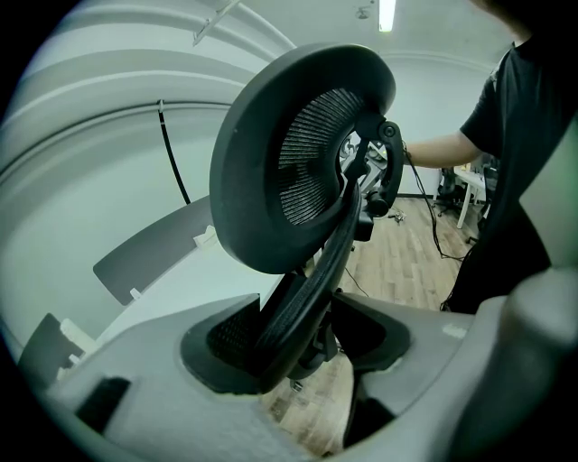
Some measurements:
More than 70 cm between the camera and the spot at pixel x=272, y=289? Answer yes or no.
no

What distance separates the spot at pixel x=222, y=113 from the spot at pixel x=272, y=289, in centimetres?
151.7

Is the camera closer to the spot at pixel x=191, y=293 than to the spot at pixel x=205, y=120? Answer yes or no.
yes

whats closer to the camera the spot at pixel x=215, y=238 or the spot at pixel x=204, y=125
spot at pixel x=215, y=238

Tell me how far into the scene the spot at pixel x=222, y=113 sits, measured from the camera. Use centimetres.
97.0

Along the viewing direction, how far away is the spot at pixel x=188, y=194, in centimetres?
87.3

